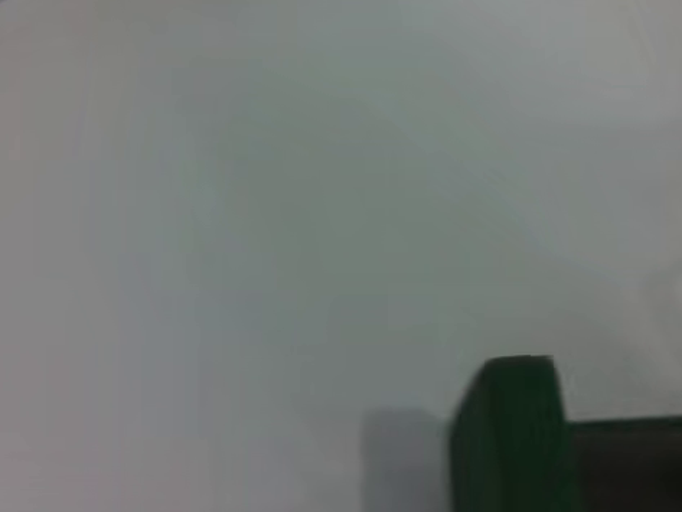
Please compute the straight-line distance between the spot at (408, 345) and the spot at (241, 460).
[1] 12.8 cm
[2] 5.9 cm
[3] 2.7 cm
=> [1]
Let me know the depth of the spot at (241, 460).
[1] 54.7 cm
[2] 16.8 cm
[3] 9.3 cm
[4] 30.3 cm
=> [1]
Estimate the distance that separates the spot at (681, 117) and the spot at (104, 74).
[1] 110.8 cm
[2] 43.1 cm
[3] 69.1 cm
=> [2]
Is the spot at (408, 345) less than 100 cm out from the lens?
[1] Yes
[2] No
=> [1]
